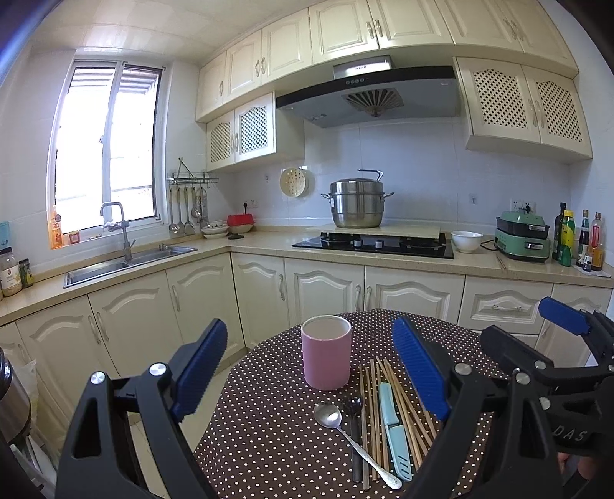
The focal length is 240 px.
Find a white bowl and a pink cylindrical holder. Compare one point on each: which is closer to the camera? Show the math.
White bowl: pixel (466, 240), depth: about 79.3 cm
Pink cylindrical holder: pixel (326, 352), depth: about 33.4 cm
Comparison: 33.4 < 79.3
Closer to the camera: pink cylindrical holder
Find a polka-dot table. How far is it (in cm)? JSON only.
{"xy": [269, 441], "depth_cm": 24.1}
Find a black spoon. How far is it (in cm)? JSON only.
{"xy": [354, 407], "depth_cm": 29.4}
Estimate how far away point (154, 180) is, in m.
1.362
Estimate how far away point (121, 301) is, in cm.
75.0
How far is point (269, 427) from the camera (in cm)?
26.7
